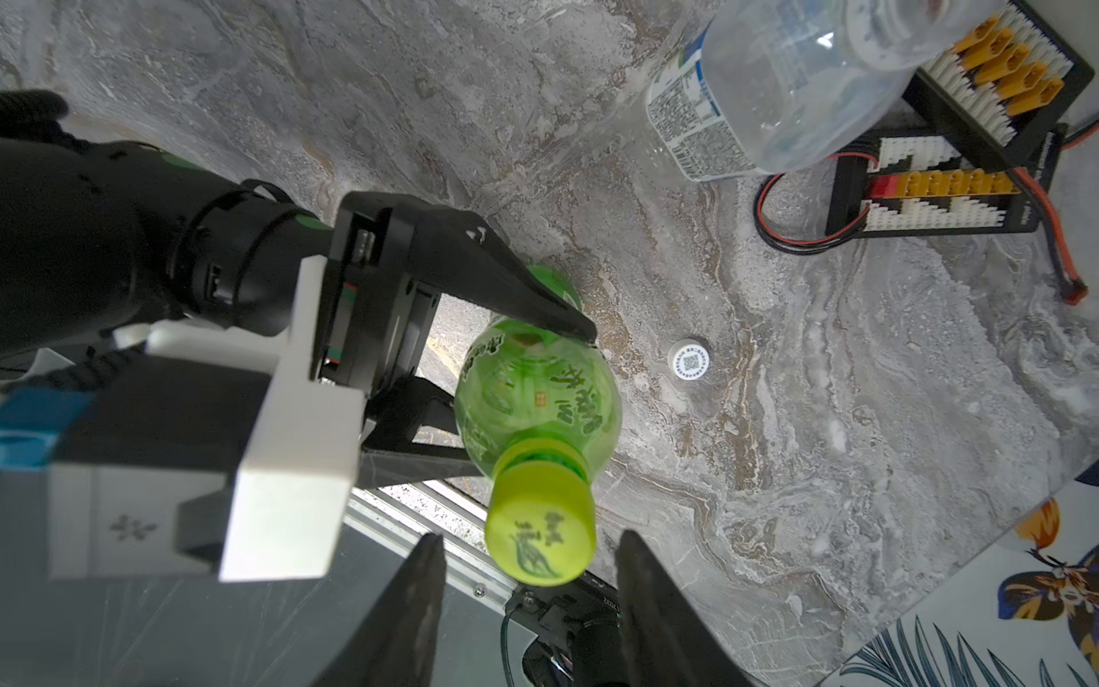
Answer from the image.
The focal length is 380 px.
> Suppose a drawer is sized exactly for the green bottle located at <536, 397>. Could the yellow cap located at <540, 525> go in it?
yes
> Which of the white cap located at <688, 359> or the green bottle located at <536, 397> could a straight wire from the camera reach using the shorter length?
the green bottle
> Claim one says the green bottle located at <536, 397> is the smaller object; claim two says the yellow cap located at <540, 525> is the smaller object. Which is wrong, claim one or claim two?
claim one
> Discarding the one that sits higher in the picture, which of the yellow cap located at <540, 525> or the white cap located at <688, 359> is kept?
the yellow cap
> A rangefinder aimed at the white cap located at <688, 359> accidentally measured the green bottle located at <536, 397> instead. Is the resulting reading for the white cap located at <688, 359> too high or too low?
too low
